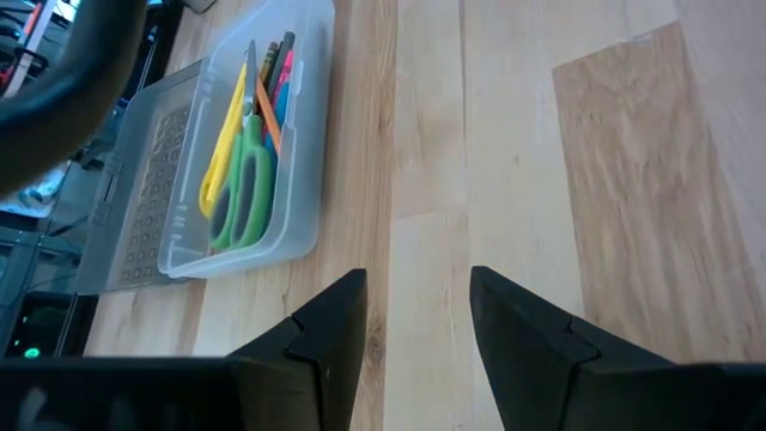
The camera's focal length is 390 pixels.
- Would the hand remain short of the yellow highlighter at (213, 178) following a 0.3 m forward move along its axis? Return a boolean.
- False
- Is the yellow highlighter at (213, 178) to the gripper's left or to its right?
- In this image, the yellow highlighter at (213, 178) sits on the gripper's left.
